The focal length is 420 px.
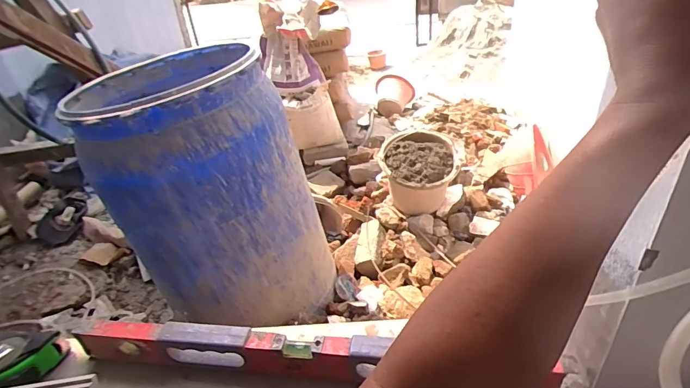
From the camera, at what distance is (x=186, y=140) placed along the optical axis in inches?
31.01

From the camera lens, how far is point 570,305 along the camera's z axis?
9.65 inches

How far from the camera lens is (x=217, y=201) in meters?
0.849

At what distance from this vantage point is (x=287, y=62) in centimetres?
174.0

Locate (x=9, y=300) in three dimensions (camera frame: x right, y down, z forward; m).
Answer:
(-1.065, 0.338, 1.318)

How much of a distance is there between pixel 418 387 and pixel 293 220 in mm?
759

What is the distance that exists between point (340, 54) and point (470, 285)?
1919mm

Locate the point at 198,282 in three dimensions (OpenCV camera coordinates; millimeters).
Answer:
(-324, 197, 917)

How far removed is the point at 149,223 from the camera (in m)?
0.833

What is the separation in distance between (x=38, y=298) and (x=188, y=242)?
0.804 meters

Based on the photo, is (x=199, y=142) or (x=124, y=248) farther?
(x=124, y=248)

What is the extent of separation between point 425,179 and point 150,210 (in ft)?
2.576

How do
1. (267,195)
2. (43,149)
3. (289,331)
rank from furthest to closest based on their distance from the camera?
(43,149) > (267,195) > (289,331)

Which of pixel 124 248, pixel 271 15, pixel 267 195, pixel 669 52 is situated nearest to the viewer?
pixel 669 52

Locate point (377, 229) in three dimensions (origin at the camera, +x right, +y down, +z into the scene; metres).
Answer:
(0.108, 0.116, 1.367)

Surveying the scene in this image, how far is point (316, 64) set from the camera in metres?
1.882

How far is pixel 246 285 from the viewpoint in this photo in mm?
950

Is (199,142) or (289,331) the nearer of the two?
(289,331)

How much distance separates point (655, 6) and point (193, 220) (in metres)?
0.811

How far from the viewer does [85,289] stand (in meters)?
1.393

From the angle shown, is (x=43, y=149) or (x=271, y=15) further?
(x=271, y=15)

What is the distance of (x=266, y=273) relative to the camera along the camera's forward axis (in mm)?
961

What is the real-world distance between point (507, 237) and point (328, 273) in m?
0.946
